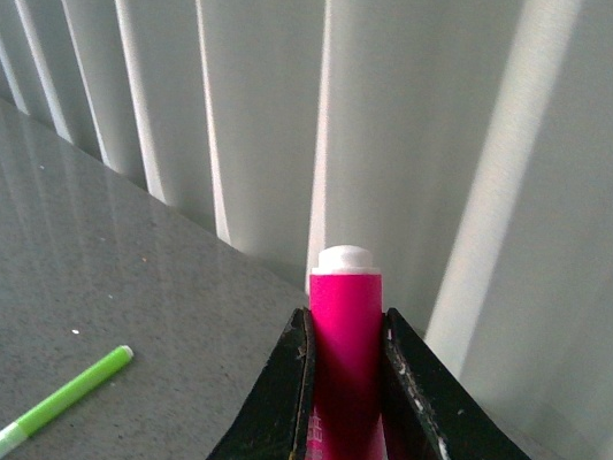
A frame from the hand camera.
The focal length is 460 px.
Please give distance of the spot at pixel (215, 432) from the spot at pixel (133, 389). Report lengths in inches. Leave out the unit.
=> 3.4
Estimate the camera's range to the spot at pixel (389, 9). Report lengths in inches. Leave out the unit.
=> 11.9
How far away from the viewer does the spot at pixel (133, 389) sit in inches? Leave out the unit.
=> 15.3
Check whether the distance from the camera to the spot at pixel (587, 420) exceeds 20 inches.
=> No.
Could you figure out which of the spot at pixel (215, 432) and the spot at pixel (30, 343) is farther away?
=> spot at pixel (30, 343)
